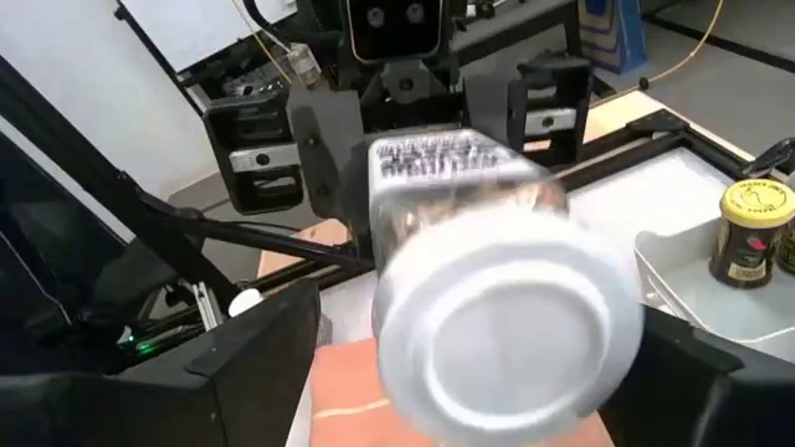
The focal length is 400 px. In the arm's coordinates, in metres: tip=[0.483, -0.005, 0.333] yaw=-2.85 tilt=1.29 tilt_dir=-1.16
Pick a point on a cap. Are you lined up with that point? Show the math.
Cap: pixel (509, 312)
Going straight down, the gripper lands at: (445, 293)
Error right in the image ≈ 0.017 m
Error up in the image ≈ -0.032 m
Image right, in the arm's axes = (cos(yaw), sin(yaw)) = (cos(-2.85), sin(-2.85)) = (-0.958, -0.287)
Image up, in the arm's axes = (-sin(yaw), cos(yaw)) = (0.287, -0.958)
Move = error right · image right + error up · image up = 0.017 · (-0.958, -0.287) + (-0.032) · (0.287, -0.958) = (-0.025, 0.026) m
Target = tip + move = (0.483, -0.005) + (-0.025, 0.026) = (0.458, 0.021) m
Length of the move = √((-0.025)² + 0.026²) = 0.036 m
Lined up (within 0.02 m)? 0.036 ≥ 0.02, so no
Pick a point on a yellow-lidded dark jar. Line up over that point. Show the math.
Yellow-lidded dark jar: pixel (758, 203)
Going straight down, the gripper lands at: (445, 293)
Error right in the image ≈ 0.227 m
Error up in the image ≈ 0.211 m
Image right, in the arm's axes = (cos(yaw), sin(yaw)) = (cos(-2.85), sin(-2.85)) = (-0.958, -0.287)
Image up, in the arm's axes = (-sin(yaw), cos(yaw)) = (0.287, -0.958)
Move = error right · image right + error up · image up = 0.227 · (-0.958, -0.287) + 0.211 · (0.287, -0.958) = (-0.157, -0.267) m
Target = tip + move = (0.483, -0.005) + (-0.157, -0.267) = (0.326, -0.272) m
Length of the move = √((-0.157)² + (-0.267)²) = 0.310 m
Lined up already (within 0.02 m)? 0.310 ≥ 0.02, so no
